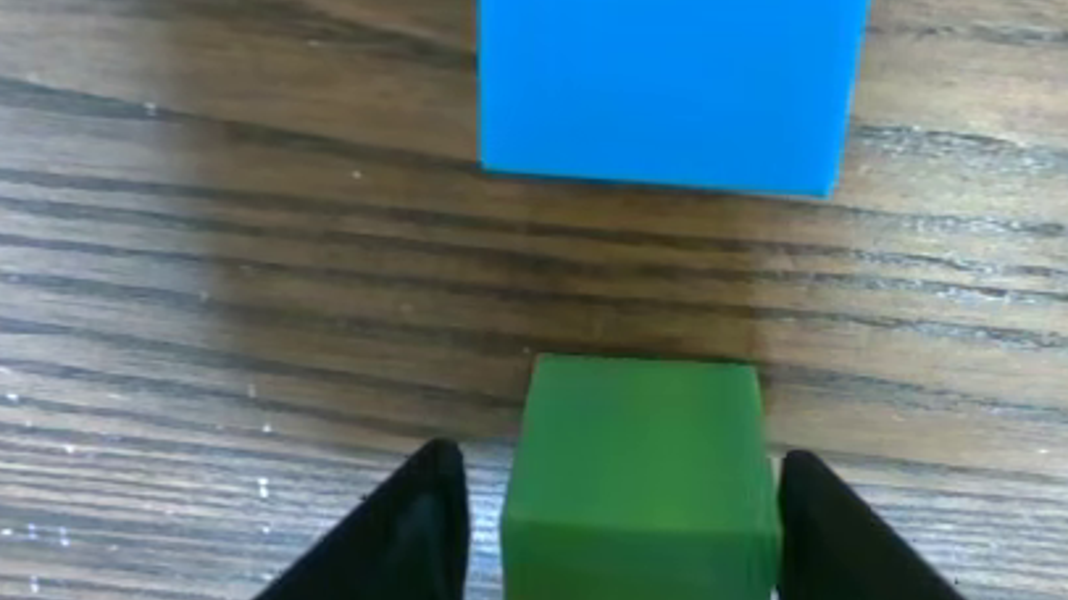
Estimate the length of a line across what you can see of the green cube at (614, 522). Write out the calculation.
Real size ≈ 2.6 cm
Opposite edges: (501, 522), (779, 522)
Size in the image = 779 - 501 = 278 px
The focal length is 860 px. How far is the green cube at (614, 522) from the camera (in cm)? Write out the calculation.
Distance = focal length × real size / size in the image = 860 × 2.6 / 278 = 8.0 cm
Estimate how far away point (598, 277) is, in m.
0.096
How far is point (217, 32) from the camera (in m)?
0.086
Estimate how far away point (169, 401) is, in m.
0.106
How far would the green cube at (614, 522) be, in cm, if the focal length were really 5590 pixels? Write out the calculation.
Distance = focal length × real size / size in the image = 5590 × 2.6 / 278 = 52.3 cm
